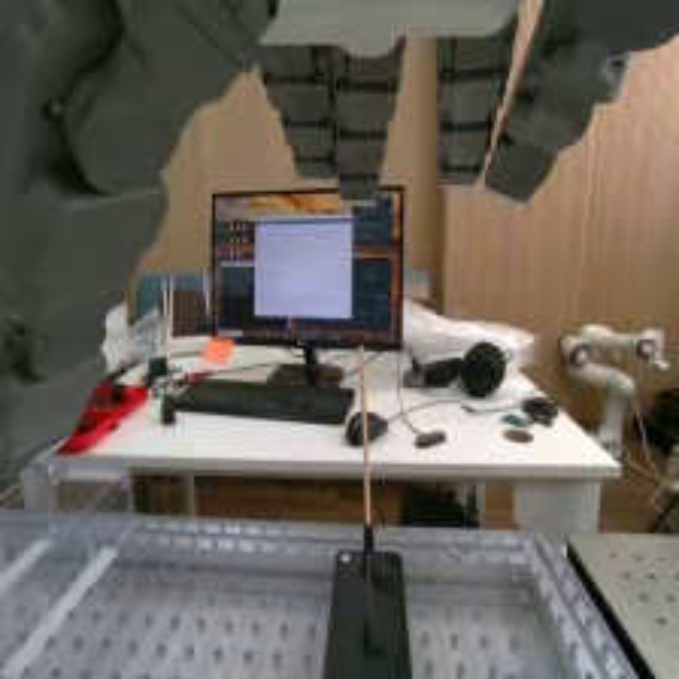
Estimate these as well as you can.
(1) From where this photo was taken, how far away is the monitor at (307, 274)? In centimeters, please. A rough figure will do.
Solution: The monitor at (307, 274) sits about 110 centimeters away.
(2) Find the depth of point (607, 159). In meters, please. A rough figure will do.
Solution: Point (607, 159) sits about 2.43 meters away.
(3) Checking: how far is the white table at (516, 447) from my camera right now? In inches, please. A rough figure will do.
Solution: Its depth is about 32 inches.
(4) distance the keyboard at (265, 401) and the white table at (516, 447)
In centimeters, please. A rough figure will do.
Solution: I'd say 55 centimeters.
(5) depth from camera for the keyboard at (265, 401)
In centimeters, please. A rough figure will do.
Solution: I'd estimate 97 centimeters.
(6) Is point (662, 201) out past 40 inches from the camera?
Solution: yep
